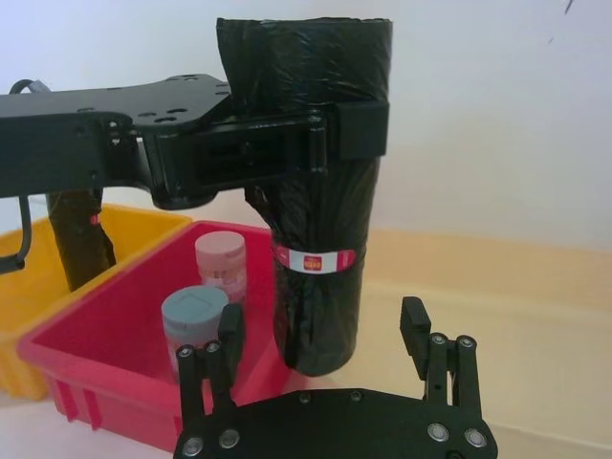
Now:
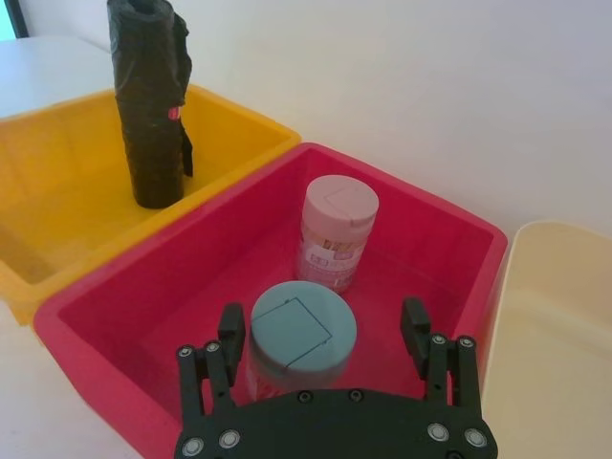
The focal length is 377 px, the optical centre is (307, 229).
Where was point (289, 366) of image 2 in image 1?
[187, 323]
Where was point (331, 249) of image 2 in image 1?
[220, 277]
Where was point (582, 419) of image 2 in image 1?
hidden
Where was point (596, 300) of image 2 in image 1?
[412, 272]
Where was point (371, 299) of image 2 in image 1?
[263, 312]
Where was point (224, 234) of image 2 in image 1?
[144, 289]
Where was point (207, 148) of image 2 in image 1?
[124, 247]
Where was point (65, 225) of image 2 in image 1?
[15, 322]
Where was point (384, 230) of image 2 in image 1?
[264, 266]
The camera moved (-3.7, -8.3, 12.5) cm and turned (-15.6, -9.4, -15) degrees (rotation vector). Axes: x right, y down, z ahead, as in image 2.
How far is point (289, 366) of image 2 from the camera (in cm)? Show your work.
Match in image 1: (187, 323)
Lens distortion: small
Without the rotation = (187, 323) rotated by (15.6, 9.4, 15) degrees = (248, 194)
Disparity in y = 194 - 366 = -172 px
Pixels from centre = 194 - 229 = -35 px
Depth = (focal length · move down - pixels from centre · move ahead) / disparity = (377 · (-8.3) - (-35) · 12.5) / (-172) = (-3129.1 - (-437.5)) / (-172) = -2691.6 / (-172) = 15.6 cm
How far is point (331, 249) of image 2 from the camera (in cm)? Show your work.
Match in image 1: (220, 277)
Lens distortion: small
Without the rotation = (220, 277) rotated by (15.6, 9.4, 15) degrees = (287, 159)
Disparity in y = 159 - 249 = -90 px
Pixels from centre = 159 - 229 = -70 px
Depth = (focal length · move down - pixels from centre · move ahead) / disparity = (377 · (-8.3) - (-70) · 12.5) / (-90) = (-3129.1 - (-875)) / (-90) = -2254.1 / (-90) = 25.0 cm
